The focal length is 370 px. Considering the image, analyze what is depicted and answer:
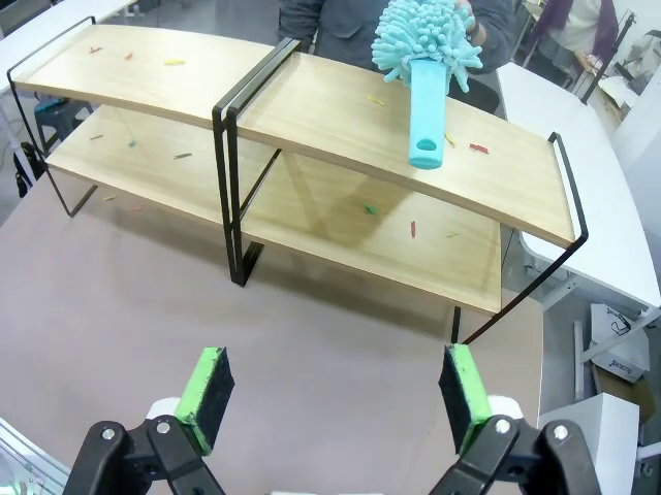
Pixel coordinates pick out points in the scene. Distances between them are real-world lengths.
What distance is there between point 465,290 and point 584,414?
3.704 ft

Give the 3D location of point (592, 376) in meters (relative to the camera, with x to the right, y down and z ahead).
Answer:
(1.363, 0.638, 1.519)

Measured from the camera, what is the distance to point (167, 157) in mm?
564

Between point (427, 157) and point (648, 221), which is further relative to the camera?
point (648, 221)

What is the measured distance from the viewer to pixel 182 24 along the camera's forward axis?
2.84 m

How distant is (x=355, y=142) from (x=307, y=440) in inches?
16.68

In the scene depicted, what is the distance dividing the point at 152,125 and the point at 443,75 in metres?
0.53

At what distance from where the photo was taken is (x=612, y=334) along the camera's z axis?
1.37 m

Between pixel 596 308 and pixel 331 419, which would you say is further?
pixel 596 308

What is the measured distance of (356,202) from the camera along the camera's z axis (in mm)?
563

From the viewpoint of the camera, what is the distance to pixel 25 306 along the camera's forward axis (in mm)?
528

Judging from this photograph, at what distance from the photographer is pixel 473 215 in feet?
1.95

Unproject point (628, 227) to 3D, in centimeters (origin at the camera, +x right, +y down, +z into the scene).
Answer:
(98.4, -8.9, 94.4)

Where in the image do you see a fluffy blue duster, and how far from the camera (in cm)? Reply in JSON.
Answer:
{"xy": [423, 63], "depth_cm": 29.3}

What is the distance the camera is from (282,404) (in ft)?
1.76

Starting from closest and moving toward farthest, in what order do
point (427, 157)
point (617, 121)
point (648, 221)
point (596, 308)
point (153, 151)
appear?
point (427, 157) → point (153, 151) → point (648, 221) → point (617, 121) → point (596, 308)

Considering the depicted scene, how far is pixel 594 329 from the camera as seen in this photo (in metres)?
1.58

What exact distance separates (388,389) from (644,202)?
1.55 m
